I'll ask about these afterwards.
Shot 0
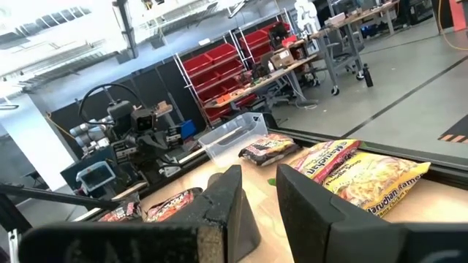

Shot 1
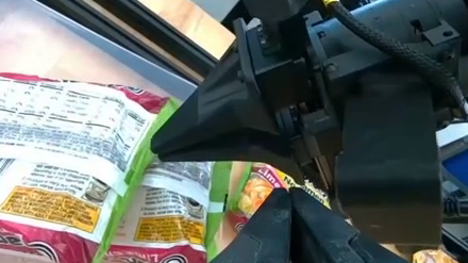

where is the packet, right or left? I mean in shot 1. Left
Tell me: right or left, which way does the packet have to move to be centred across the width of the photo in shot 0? Left
